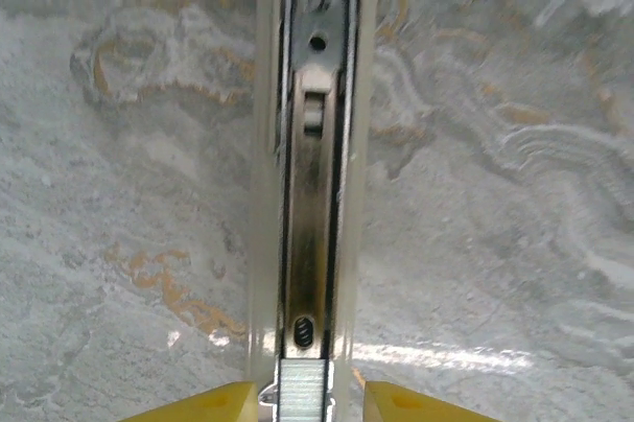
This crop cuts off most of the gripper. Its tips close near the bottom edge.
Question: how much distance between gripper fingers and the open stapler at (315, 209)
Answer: ~2 inches.

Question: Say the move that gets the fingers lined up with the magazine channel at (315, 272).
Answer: Right: 0 inches, up: 1 inch.

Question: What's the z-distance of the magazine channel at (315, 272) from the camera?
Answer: ~4 inches.

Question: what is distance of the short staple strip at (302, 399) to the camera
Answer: ~4 inches.

